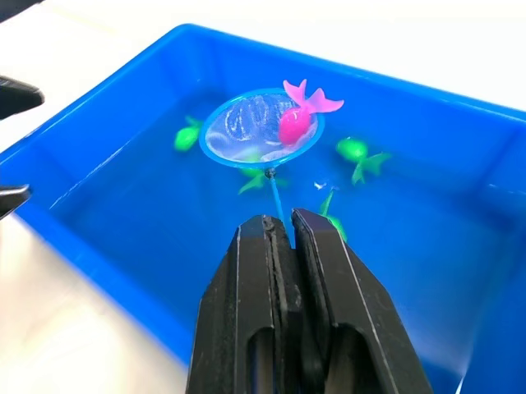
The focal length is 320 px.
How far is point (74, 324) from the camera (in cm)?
19.9
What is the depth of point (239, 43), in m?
0.243
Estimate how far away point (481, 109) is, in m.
0.172
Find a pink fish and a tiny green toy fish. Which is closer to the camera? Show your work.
Pink fish: pixel (294, 122), depth ≈ 19.1 cm
Tiny green toy fish: pixel (353, 149), depth ≈ 22.1 cm
Depths: 19.1 < 22.1
Closer: pink fish
